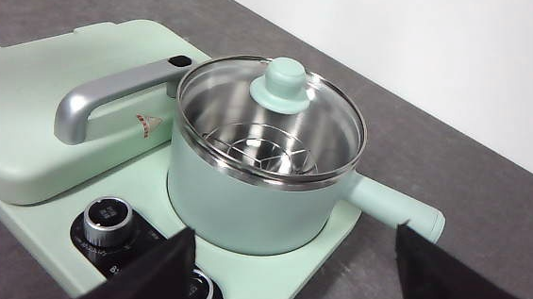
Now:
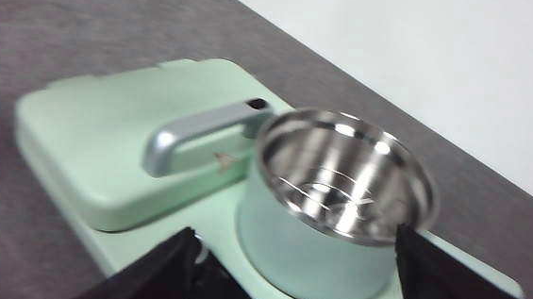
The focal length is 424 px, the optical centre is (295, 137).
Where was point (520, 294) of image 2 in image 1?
[443, 222]
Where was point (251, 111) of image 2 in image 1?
[174, 69]
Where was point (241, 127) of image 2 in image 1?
[165, 88]
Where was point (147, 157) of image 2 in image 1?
[59, 125]
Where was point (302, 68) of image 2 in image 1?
[238, 27]
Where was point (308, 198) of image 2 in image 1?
[240, 154]
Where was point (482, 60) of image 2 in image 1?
[413, 7]
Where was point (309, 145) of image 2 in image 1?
[236, 101]
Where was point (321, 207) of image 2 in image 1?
[254, 161]
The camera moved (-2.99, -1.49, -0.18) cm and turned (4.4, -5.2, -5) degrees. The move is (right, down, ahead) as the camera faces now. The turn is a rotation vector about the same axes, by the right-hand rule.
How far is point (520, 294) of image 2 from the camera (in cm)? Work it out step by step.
Same point in image 1: (443, 222)
Lens distortion: small
Without the rotation = (443, 222) rotated by (-4.4, 5.2, 5) degrees = (481, 275)
Disparity in x = 481 − 520 = -39 px
Pixels from centre = 481 − 295 = 186 px
Depth = (focal length × move right − pixels from centre × move ahead) ÷ disparity = (424 × (-2.99) − 186 × (-0.18)) ÷ (-39) = (-1267.76 − (-33.48)) ÷ (-39) = -1234.28 ÷ (-39) = 31.6 cm
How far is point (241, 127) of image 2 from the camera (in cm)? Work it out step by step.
Same point in image 1: (165, 88)
Lens distortion: small
Without the rotation = (165, 88) rotated by (-4.4, 5.2, 5) degrees = (210, 112)
Disparity in x = 210 − 241 = -31 px
Pixels from centre = 210 − 295 = -85 px
Depth = (focal length × move right − pixels from centre × move ahead) ÷ disparity = (424 × (-2.99) − (-85) × (-0.18)) ÷ (-31) = (-1267.76 − 15.3) ÷ (-31) = -1283.06 ÷ (-31) = 41.4 cm
